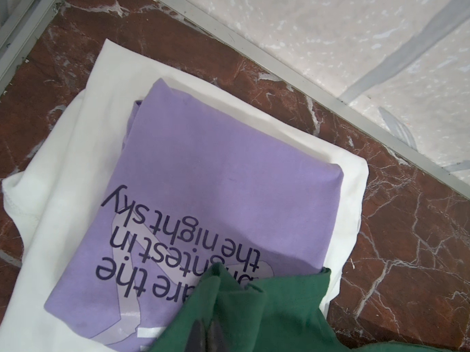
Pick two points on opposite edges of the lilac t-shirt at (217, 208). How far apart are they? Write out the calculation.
Real size ~ 16.4 cm
Endpoints: (165, 326), (254, 129)
Size in the image = sqrt((254 - 165)**2 + (326 - 129)**2) = 216 px
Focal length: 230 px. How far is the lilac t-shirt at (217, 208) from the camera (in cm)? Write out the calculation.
Distance from the camera = focal length * real size / size in the image = 230 * 16.4 / 216 = 17.5 cm
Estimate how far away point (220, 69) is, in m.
0.261
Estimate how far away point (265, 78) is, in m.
0.274
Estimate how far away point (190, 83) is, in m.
0.223
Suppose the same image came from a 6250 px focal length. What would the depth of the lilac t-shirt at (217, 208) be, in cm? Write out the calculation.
Distance from the camera = focal length * real size / size in the image = 6250 * 16.4 / 216 = 474.5 cm
